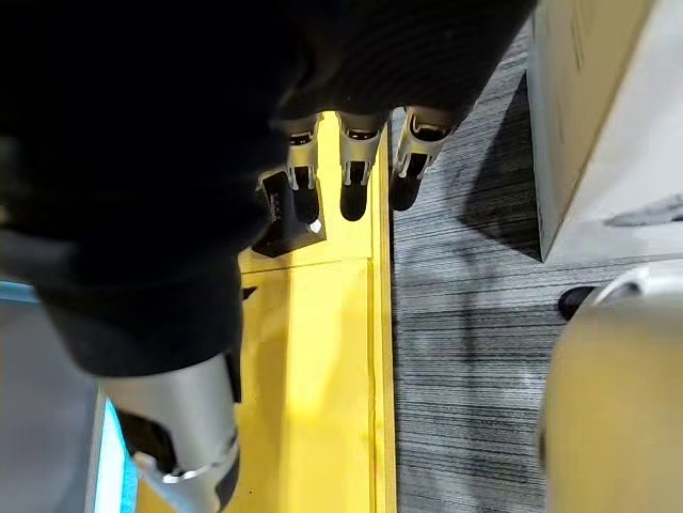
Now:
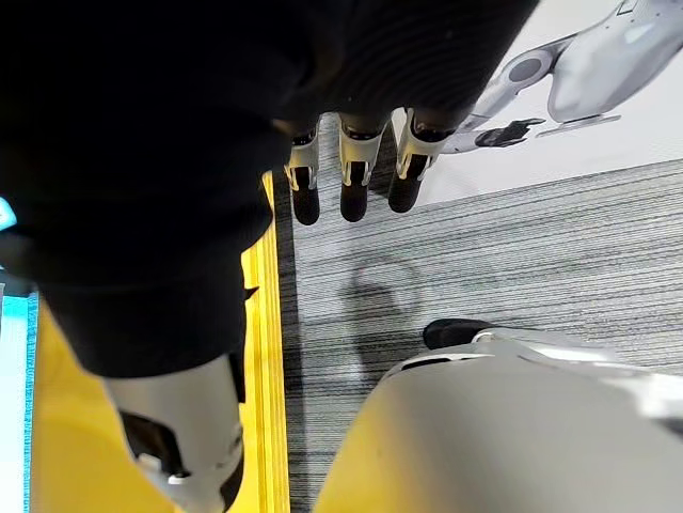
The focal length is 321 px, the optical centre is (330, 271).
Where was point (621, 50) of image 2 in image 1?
out of view
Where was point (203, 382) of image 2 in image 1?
on the gripper
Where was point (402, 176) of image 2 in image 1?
on the gripper
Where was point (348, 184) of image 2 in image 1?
on the gripper
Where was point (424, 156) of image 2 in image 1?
on the gripper
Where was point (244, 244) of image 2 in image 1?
on the gripper
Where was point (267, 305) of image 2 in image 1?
[381, 377]
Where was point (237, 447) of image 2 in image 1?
on the gripper
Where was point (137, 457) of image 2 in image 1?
on the gripper
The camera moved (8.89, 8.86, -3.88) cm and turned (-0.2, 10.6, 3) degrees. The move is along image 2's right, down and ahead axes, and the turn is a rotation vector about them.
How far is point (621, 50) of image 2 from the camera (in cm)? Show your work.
Same point in image 1: out of view, so can't triangulate
Depth by eye: about 26.4 cm
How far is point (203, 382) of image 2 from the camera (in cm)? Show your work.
Same point in image 1: it moves with the camera, so can't triangulate
Depth by eye: about 6.9 cm
